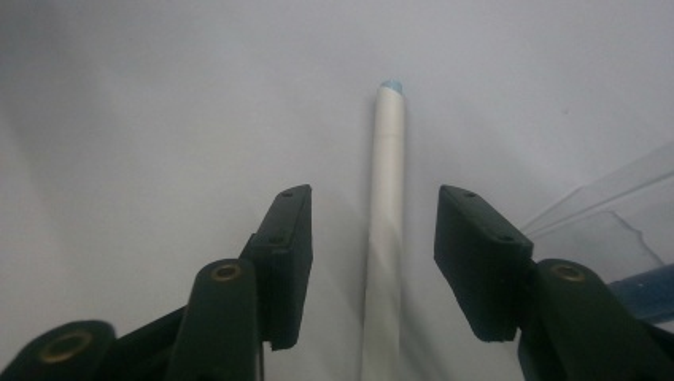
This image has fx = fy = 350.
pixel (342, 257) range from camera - 134 mm.
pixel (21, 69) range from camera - 161 mm.
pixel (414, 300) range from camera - 129 mm.
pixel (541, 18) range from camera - 176 mm.
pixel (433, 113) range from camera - 156 mm.
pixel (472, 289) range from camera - 78 mm.
